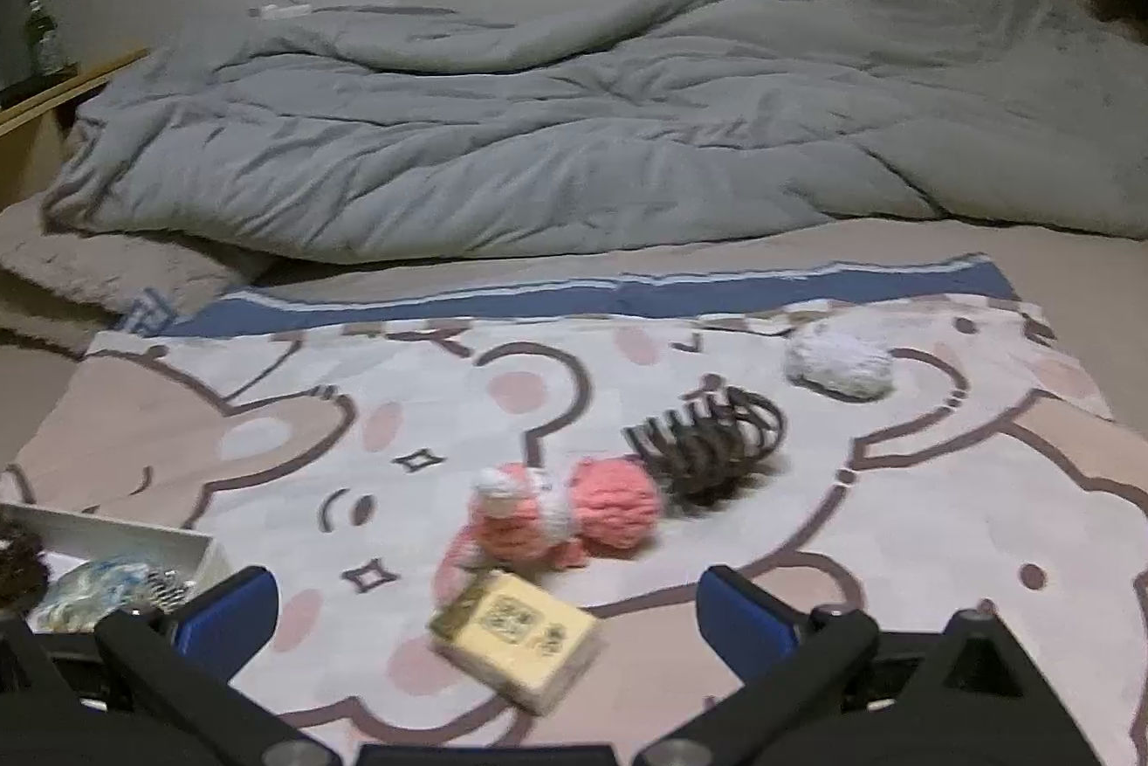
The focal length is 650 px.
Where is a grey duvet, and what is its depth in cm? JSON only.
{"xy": [567, 137], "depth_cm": 70.2}
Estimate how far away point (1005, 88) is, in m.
0.627
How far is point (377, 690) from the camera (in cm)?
32.1
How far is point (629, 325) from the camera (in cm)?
52.2
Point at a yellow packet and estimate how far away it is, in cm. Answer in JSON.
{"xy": [516, 635], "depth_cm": 31.0}
